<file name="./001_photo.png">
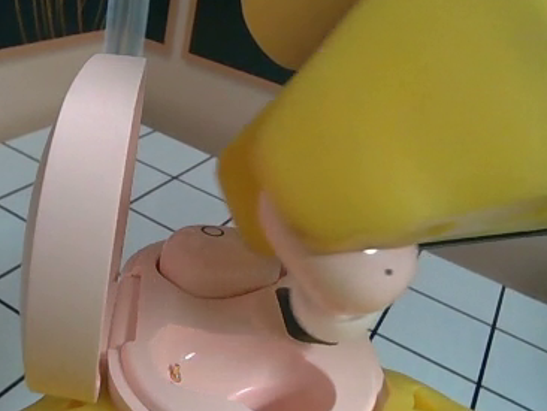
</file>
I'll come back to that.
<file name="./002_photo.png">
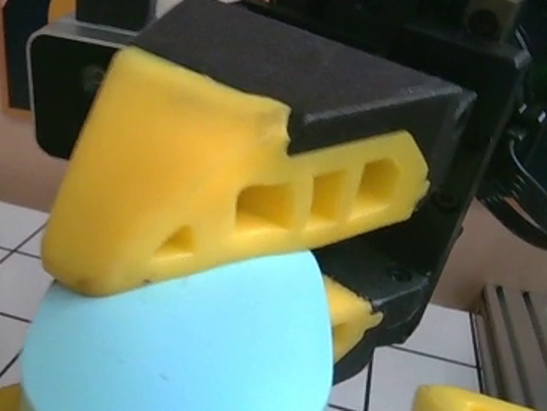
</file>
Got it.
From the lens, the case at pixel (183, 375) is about 2.7 inches away.
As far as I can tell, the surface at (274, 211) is 3.7 inches from the camera.
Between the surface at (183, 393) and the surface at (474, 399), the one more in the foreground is the surface at (183, 393).
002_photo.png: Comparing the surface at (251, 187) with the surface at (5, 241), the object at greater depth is the surface at (5, 241).
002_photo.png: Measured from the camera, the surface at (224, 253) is 3.4 inches away.
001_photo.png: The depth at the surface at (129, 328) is 3.4 inches.
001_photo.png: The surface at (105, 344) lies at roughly 3.2 inches from the camera.
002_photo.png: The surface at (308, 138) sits 3.3 inches from the camera.
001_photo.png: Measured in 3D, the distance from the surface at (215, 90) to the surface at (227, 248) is 30.5 inches.
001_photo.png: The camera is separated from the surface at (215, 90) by 33.4 inches.
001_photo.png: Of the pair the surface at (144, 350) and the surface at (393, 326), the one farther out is the surface at (393, 326).
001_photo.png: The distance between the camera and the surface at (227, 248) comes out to 3.9 inches.
